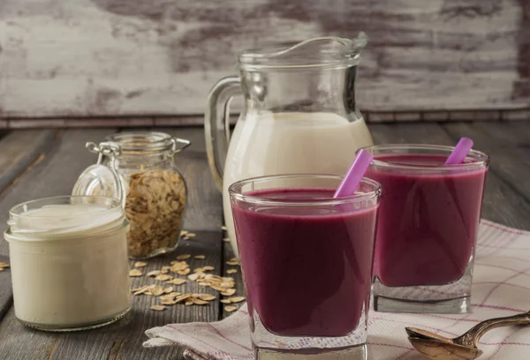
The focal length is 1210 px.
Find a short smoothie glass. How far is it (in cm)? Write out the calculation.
Location: (426, 227)
Edge pixels: (422, 311), (429, 146)
Apparent size = sqrt((429 - 422)**2 + (311 - 146)**2) = 165 px
Real size ~ 10.6 cm
Distance from the camera = focal length * real size / apparent size = 1210 * 10.6 / 165 = 77.7 cm
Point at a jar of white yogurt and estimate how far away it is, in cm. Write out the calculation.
Location: (70, 263)
Edge pixels: (64, 196), (71, 330)
Apparent size = sqrt((71 - 64)**2 + (330 - 196)**2) = 134 px
Real size ~ 8.5 cm
Distance from the camera = focal length * real size / apparent size = 1210 * 8.5 / 134 = 76.8 cm
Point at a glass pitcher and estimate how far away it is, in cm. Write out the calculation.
Location: (287, 114)
Edge pixels: (213, 174), (365, 43)
Apparent size = sqrt((365 - 213)**2 + (174 - 43)**2) = 201 px
Real size ~ 13.7 cm
Distance from the camera = focal length * real size / apparent size = 1210 * 13.7 / 201 = 82.5 cm
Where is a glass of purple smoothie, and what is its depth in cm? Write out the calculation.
Location: (306, 263)
Edge pixels: (294, 175), (317, 355)
Apparent size = sqrt((317 - 294)**2 + (355 - 175)**2) = 181 px
Real size ~ 10.2 cm
Distance from the camera = focal length * real size / apparent size = 1210 * 10.2 / 181 = 68.2 cm
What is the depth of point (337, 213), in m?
0.672
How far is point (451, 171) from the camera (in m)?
0.761
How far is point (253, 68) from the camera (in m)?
0.828
